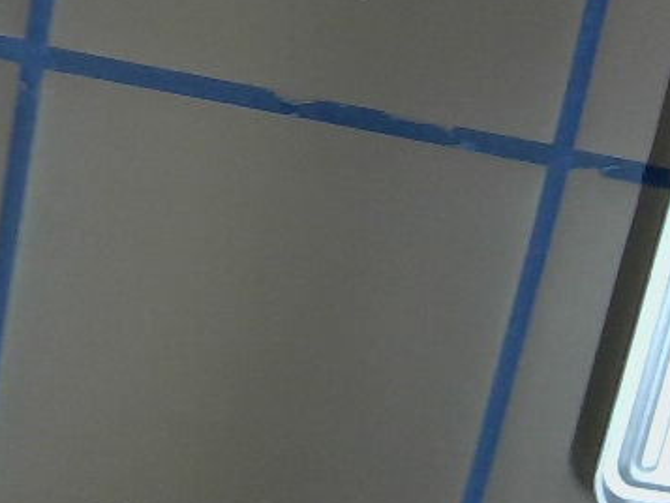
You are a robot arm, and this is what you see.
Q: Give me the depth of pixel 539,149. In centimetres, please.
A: 39.7 centimetres
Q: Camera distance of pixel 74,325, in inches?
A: 16.1 inches
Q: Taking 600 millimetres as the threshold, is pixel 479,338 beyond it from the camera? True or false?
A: false
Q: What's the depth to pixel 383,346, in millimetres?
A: 416 millimetres
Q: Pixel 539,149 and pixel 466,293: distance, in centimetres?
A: 7.5 centimetres
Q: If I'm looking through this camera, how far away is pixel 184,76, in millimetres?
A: 383 millimetres
